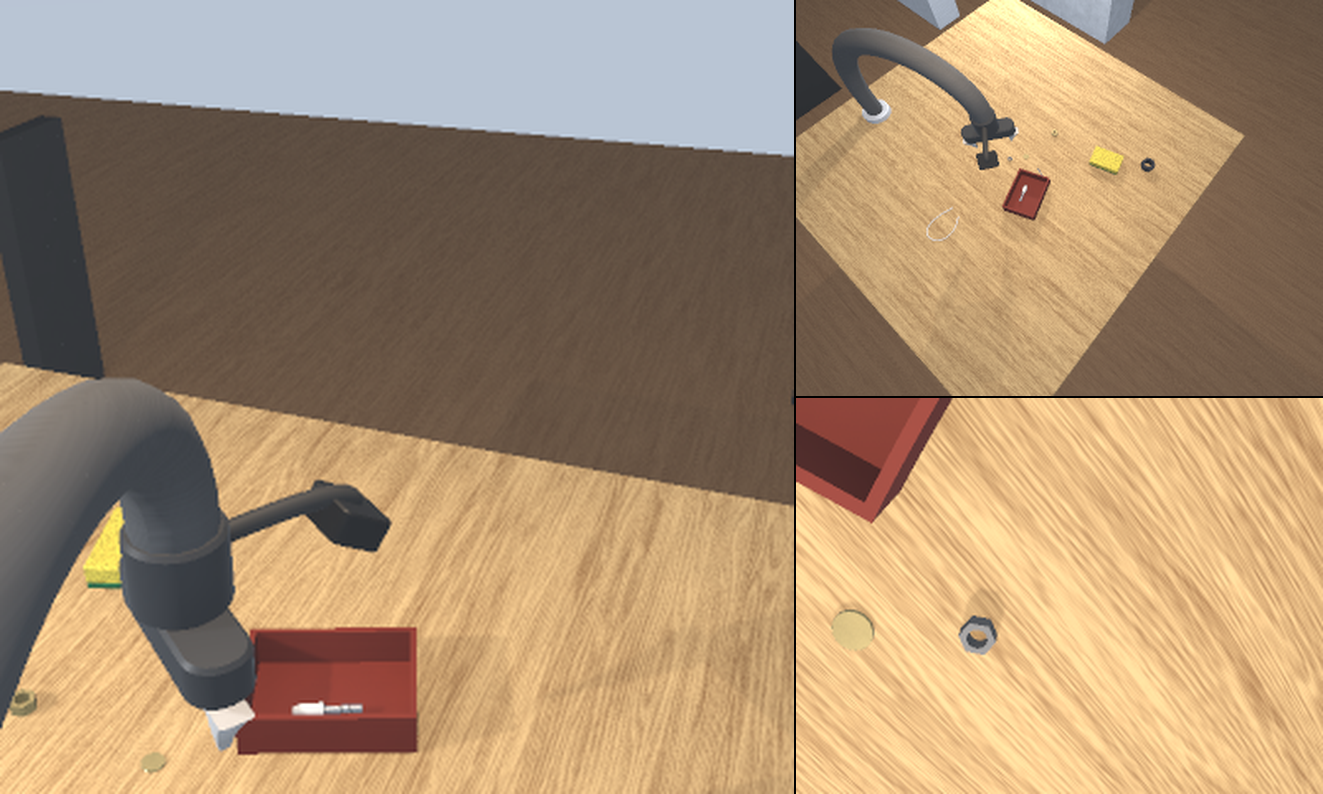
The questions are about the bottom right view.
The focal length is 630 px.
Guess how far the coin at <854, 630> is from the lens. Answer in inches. Close to 9.7 in.
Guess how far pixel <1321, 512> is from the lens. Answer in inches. Close to 8.7 in.
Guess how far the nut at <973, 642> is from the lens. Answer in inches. Close to 9.7 in.
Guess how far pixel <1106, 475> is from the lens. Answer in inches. Close to 8.6 in.
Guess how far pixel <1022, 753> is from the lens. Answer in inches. Close to 10.8 in.
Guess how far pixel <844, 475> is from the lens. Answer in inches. Close to 7.7 in.
